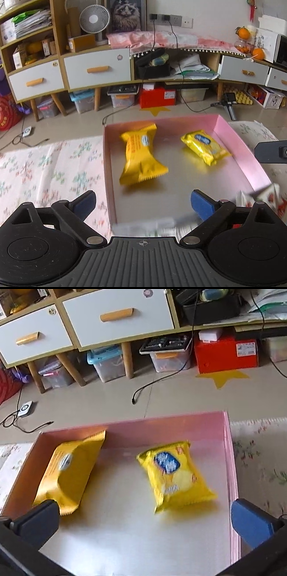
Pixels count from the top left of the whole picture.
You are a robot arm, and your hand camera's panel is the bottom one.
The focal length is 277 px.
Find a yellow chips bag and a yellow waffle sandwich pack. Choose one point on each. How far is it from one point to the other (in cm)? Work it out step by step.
Yellow chips bag: pixel (174, 475), depth ≈ 28.4 cm
Yellow waffle sandwich pack: pixel (69, 471), depth ≈ 30.5 cm
Difference across the image ≈ 11.5 cm
Depth difference = 30.5 - 28.4 = 2.1 cm
Total distance = sqrt(difference across the image^2 + depth difference^2) = sqrt(11.5^2 + 2.1^2) = 11.7 cm
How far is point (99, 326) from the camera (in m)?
0.933
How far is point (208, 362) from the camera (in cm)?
97.7
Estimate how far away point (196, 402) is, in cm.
91.1
